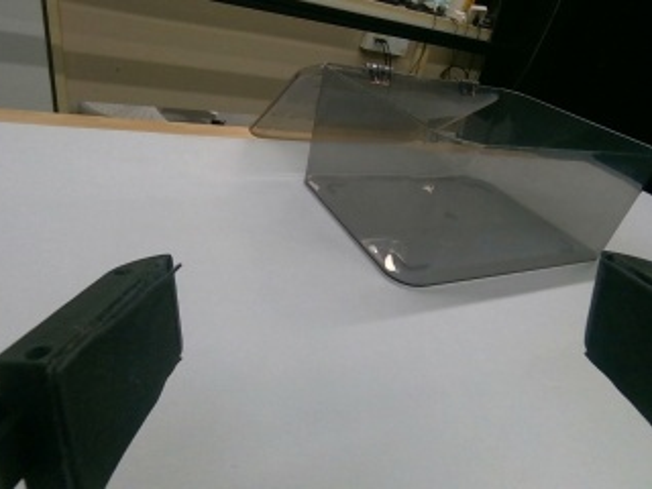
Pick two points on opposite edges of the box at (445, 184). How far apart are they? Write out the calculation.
Real span ≈ 25.6 cm
Opposite edges: (309, 168), (628, 207)
Apparent span = √((628 − 309)² + (207 − 168)²) = 321 px
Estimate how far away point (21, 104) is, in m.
1.17
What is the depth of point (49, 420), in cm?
5.5
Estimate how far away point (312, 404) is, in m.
0.19
